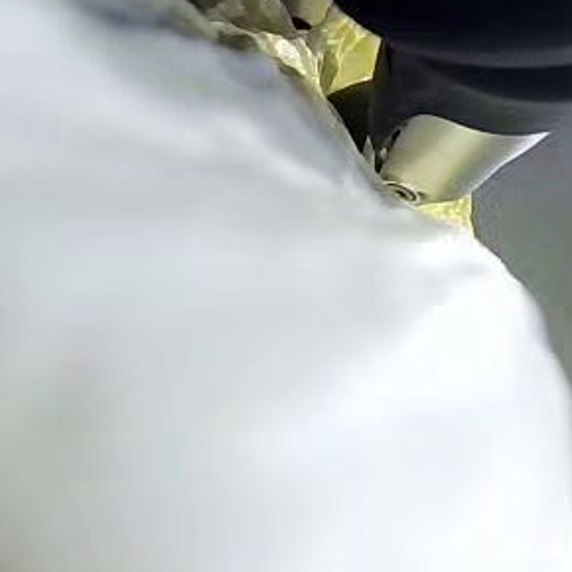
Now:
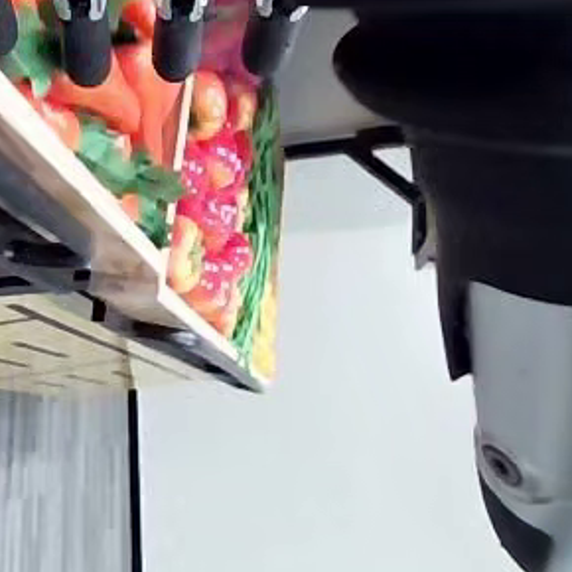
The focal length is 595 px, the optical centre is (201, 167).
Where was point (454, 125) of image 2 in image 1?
on the gripper
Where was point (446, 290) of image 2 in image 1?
on the gripper
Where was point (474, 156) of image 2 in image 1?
on the gripper
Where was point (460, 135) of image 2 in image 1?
on the gripper
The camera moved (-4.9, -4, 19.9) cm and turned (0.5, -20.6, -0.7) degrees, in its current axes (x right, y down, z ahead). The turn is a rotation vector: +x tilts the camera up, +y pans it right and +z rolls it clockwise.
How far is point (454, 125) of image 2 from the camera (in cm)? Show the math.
In image 1: it moves with the camera, so can't triangulate
Depth by eye ≈ 6.4 cm
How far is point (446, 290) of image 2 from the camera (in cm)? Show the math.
In image 1: it moves with the camera, so can't triangulate
Depth by eye ≈ 9.6 cm
